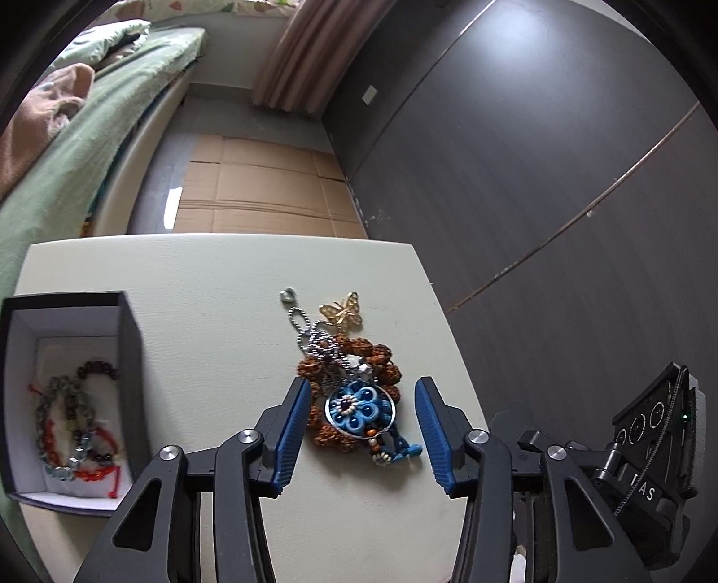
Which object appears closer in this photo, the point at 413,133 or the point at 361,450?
the point at 361,450

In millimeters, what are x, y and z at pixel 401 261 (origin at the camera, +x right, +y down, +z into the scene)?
(47, -59, 315)

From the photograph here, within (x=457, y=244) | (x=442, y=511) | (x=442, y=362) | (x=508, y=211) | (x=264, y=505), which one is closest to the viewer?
(x=264, y=505)

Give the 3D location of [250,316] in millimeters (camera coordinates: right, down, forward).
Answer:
(-85, 3, 201)

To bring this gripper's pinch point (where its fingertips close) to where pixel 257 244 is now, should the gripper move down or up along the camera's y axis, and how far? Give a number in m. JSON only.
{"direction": "up", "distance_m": 0.096}

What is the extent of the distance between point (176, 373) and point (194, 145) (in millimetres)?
1129

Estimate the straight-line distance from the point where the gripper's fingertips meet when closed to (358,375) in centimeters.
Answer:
6.5

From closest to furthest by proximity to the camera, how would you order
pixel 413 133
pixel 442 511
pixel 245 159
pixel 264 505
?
pixel 264 505 → pixel 442 511 → pixel 413 133 → pixel 245 159

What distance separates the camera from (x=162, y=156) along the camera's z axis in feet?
2.371

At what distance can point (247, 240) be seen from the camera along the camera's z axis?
23.0 centimetres

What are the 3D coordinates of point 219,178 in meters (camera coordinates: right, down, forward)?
(-0.509, -0.481, 0.818)

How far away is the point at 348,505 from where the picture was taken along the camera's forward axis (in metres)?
0.165

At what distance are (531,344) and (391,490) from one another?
49.6 centimetres

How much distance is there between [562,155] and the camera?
0.410 metres

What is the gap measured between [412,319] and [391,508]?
0.182 m

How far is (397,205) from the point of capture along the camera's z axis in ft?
2.888

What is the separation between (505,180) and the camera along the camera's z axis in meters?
0.549

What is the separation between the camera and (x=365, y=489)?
0.582 feet

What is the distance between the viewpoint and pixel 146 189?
641mm

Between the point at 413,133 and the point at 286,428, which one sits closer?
the point at 286,428

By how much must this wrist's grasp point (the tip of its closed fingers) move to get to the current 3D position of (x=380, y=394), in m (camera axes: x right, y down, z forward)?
(0.015, 0.028, 0.072)

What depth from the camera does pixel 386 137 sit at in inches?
35.44

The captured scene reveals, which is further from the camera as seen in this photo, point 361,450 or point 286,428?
point 361,450

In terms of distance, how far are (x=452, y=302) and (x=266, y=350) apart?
0.610 metres

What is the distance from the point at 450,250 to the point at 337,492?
0.673 metres

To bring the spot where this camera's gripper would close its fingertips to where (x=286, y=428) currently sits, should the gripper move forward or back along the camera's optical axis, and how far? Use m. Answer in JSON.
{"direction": "back", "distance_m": 0.048}

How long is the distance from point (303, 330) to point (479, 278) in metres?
0.553
